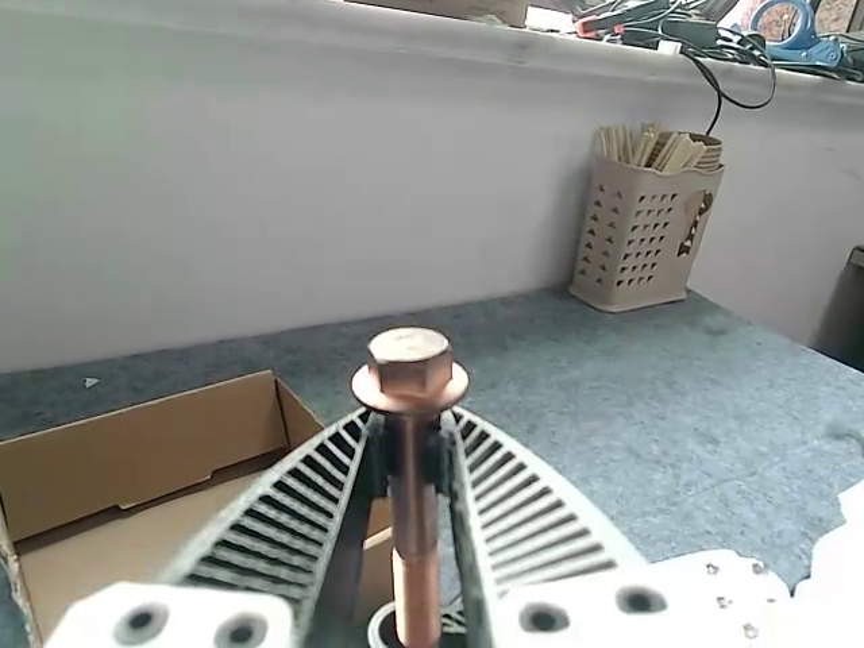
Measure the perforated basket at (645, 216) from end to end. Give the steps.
Real size ~ 15.5 cm
Opposite edges: (628, 310), (658, 173)
Size in pixels = sqrt((658 - 628)**2 + (310 - 173)**2) = 140 px
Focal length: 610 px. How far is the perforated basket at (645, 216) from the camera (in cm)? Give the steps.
Distance from the camera = focal length * real size / size in pixels = 610 * 15.5 / 140 = 67.5 cm
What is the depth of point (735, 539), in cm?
37.9
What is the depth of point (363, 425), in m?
0.121
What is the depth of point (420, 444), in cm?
12.0
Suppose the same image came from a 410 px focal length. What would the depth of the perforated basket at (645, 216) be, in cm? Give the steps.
Distance from the camera = focal length * real size / size in pixels = 410 * 15.5 / 140 = 45.4 cm
